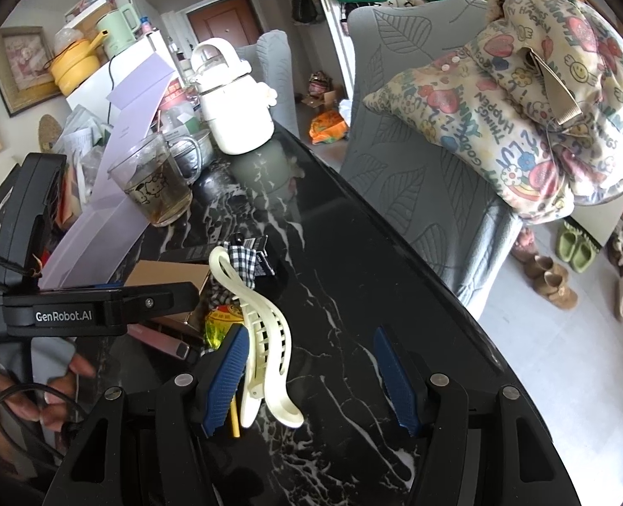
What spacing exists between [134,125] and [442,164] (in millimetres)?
487

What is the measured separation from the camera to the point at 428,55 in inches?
10.49

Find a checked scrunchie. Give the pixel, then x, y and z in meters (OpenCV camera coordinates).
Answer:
[243,256], at (-0.046, 0.002, 0.173)

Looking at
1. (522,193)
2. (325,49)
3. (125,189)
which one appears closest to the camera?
(522,193)

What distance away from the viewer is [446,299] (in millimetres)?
148

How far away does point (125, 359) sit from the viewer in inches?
7.09

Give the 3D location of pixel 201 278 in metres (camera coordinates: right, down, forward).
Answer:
(-0.075, 0.017, 0.164)

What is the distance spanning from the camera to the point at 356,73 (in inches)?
16.56

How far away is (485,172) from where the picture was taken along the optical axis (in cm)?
18.8

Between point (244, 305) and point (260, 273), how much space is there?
6.0 centimetres

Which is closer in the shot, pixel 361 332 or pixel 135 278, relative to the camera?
pixel 361 332

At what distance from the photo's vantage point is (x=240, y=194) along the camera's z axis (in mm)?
299

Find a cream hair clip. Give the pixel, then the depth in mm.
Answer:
(262, 330), 135 mm

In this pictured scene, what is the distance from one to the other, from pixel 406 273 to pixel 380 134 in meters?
0.33

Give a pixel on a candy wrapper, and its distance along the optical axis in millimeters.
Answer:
(220, 321), 143 millimeters

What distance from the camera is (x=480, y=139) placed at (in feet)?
0.57

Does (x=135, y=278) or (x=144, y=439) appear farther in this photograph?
(x=135, y=278)

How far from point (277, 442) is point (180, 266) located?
5.49 inches

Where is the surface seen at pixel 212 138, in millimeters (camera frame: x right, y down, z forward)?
(-165, -192, 378)

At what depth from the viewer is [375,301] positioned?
16.2cm
